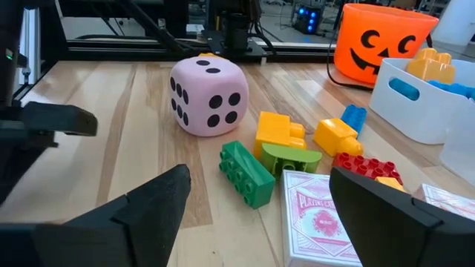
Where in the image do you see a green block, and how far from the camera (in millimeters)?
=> <246, 172>, 219 mm
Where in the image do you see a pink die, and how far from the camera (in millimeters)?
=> <208, 94>, 269 mm
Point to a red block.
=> <368, 167>
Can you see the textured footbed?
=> no
